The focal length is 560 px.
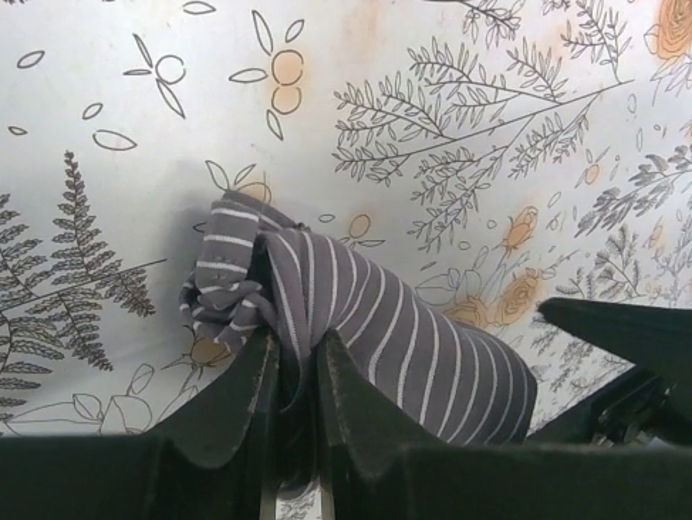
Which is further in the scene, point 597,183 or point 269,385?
point 597,183

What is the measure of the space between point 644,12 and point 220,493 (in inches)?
9.98

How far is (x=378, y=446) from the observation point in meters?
0.074

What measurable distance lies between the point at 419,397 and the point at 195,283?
0.226 feet

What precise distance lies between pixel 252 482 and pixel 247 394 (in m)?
0.027

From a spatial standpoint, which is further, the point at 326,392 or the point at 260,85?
the point at 260,85

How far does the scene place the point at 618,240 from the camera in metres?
0.304

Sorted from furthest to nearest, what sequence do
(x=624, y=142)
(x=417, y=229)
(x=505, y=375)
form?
(x=624, y=142)
(x=417, y=229)
(x=505, y=375)

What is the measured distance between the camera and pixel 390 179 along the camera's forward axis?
18.3cm

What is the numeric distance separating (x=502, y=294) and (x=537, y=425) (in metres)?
0.133

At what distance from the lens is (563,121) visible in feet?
0.746

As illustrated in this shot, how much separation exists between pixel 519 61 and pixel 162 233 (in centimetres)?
13.5

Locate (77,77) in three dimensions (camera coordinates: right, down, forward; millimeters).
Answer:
(-57, -39, 114)

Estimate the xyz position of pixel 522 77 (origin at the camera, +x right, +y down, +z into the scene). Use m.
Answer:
(0.062, -0.064, 0.202)

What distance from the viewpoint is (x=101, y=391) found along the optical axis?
0.149 m

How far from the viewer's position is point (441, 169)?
0.196 meters

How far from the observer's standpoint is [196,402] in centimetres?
9.1

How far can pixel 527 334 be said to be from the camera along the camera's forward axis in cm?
28.7

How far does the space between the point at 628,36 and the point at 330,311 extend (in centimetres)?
18.0

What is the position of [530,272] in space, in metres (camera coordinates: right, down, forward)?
(0.084, 0.006, 0.262)

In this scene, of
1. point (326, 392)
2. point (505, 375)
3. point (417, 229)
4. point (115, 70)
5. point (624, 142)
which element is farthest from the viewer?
point (624, 142)

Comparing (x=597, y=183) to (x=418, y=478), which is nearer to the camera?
(x=418, y=478)

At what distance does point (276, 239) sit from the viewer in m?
0.138
